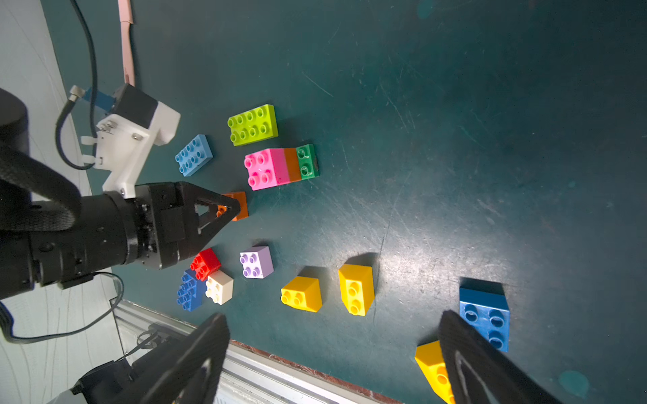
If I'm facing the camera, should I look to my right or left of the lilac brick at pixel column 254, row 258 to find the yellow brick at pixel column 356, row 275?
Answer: left
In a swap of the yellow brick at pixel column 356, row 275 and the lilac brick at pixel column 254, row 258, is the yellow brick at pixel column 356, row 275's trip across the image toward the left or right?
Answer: left
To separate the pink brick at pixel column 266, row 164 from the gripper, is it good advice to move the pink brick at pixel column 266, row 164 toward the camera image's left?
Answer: yes
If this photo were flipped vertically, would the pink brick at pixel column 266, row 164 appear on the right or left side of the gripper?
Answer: left
